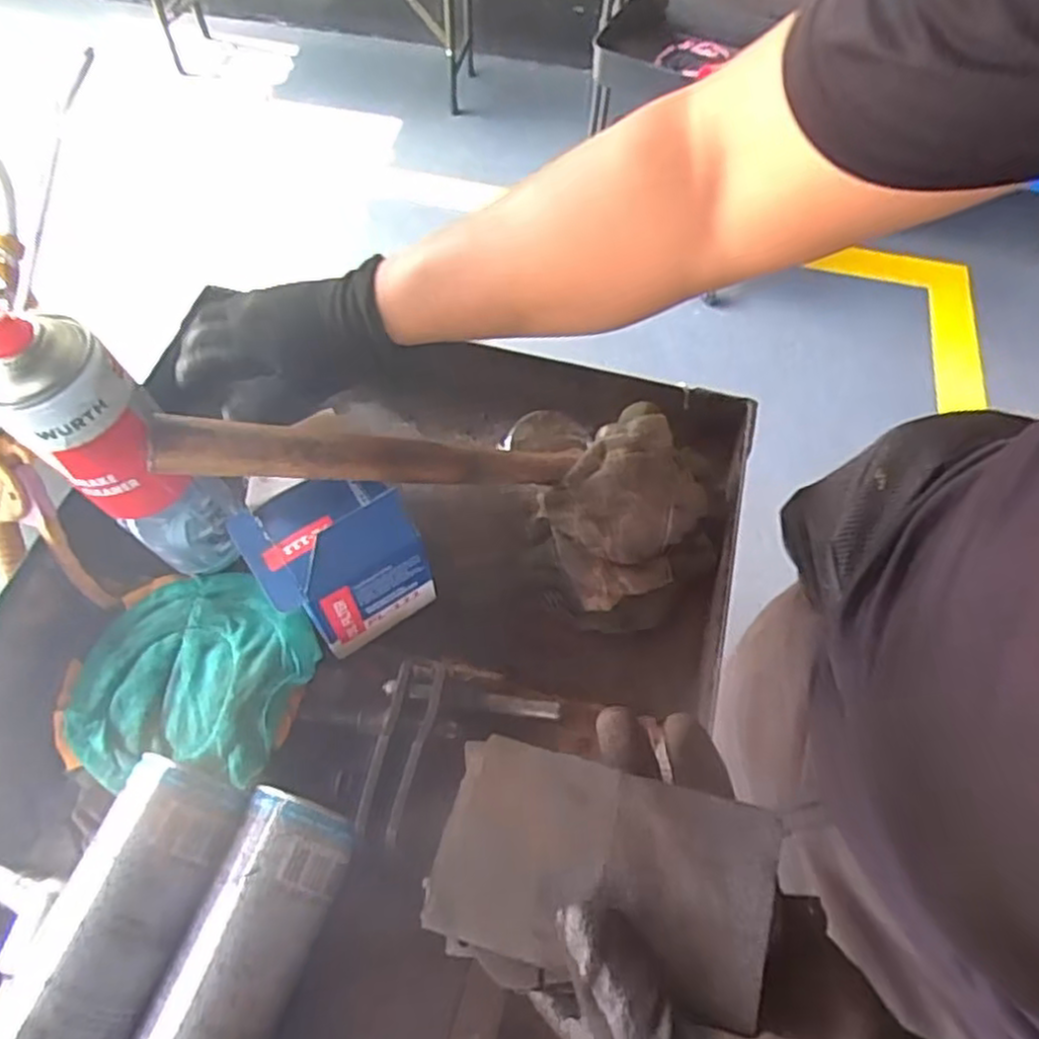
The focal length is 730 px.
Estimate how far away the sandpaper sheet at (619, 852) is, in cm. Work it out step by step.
Edge pixels: (438, 845), (770, 931)
Real span across the line of sight ~ 12.3 cm
Span in pixels = sqrt((770 - 438)**2 + (931 - 845)**2) = 343 px
Depth = focal length * real span / span in pixels = 730 * 12.3 / 343 = 26.2 cm
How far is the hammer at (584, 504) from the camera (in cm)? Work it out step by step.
Edge pixels: (151, 469), (684, 458)
Real span across the line of sight ~ 34.3 cm
Span in pixels = sqrt((684 - 151)**2 + (469 - 458)**2) = 533 px
Depth = focal length * real span / span in pixels = 730 * 34.3 / 533 = 47.0 cm
